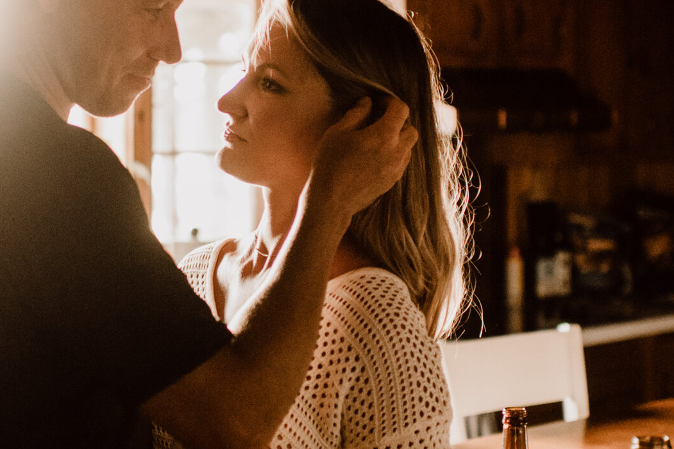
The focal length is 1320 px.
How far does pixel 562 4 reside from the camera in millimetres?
4734

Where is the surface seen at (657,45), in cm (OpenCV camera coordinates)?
(122, -69, 520)

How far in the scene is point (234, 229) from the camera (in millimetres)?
4159

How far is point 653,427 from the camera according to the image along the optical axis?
2.76 m

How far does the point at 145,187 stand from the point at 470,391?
127 cm

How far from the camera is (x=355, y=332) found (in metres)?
1.31

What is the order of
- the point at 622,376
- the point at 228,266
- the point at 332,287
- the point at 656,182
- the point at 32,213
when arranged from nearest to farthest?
1. the point at 32,213
2. the point at 332,287
3. the point at 228,266
4. the point at 622,376
5. the point at 656,182

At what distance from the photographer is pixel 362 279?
4.43 feet

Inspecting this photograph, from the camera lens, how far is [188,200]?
399 centimetres

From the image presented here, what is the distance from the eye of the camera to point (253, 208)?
164 inches

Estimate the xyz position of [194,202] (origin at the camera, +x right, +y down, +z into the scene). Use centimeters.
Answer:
(-44, -7, 401)

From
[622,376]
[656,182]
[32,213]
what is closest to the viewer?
[32,213]

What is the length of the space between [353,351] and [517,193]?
3.63 meters

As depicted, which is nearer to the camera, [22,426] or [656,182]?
[22,426]

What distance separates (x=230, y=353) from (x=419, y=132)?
43 cm

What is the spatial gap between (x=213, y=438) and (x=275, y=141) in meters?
0.43

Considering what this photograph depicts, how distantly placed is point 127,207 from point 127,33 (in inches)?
8.7

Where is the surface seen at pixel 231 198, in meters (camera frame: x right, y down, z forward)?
(-0.33, -0.08, 4.11)

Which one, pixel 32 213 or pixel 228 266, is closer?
pixel 32 213

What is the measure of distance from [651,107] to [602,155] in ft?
1.16

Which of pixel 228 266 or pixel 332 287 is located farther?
pixel 228 266

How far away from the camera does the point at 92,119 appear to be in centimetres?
364

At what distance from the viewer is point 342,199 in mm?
1236
